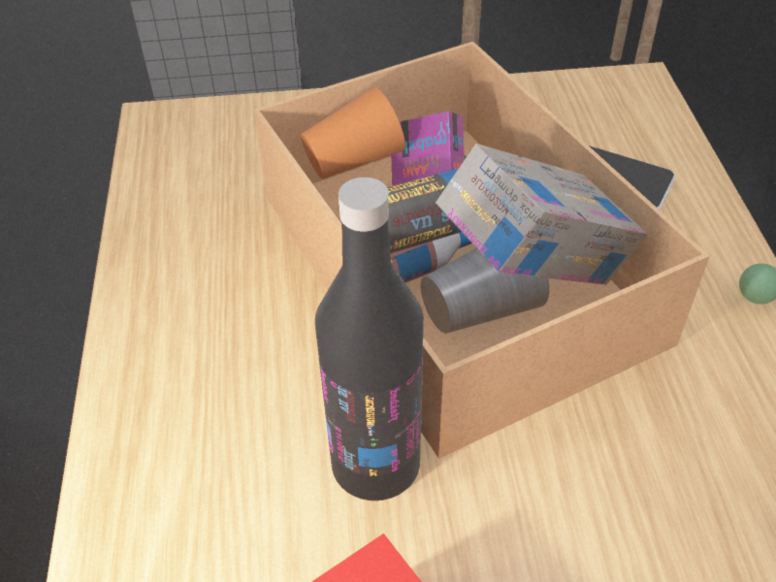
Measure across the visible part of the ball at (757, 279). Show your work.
True size ≈ 3.7 cm
Edge pixels: (757, 264), (757, 303)
Size in pixels = 303 - 264 = 39 px
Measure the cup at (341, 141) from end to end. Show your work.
True size ≈ 9.4 cm
Edge pixels: (309, 158), (394, 115)
Size in pixels = √((394 - 309)² + (158 - 115)²) = 95 px
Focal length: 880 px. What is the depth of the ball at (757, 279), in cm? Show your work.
Distance = focal length · true size / size in pixels = 880 · 3.7 / 39 = 83.5 cm
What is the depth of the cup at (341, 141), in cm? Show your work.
Distance = focal length · true size / size in pixels = 880 · 9.4 / 95 = 87.1 cm
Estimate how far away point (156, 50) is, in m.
2.11
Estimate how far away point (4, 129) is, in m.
2.17
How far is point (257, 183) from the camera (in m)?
1.00
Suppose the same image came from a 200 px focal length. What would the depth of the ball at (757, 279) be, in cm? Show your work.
Distance = focal length · true size / size in pixels = 200 · 3.7 / 39 = 19.0 cm
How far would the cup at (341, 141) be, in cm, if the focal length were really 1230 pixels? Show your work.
Distance = focal length · true size / size in pixels = 1230 · 9.4 / 95 = 121.7 cm
